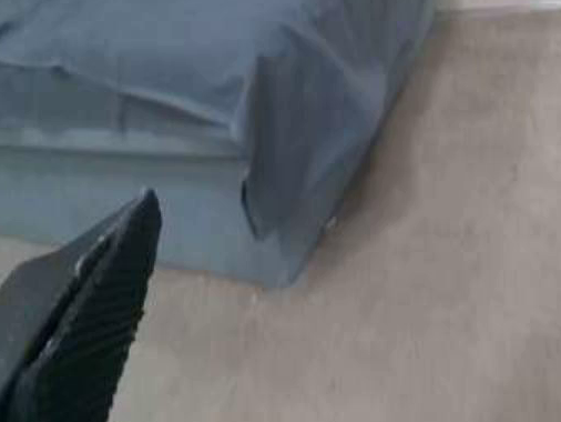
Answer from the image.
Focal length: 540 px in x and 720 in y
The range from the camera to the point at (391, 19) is 0.871 m.
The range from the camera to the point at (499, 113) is 0.925 m.
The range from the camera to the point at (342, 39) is 0.713 m.
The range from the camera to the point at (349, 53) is 0.725 m.
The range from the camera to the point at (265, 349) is 0.704 m.
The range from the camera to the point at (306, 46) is 0.644 m.
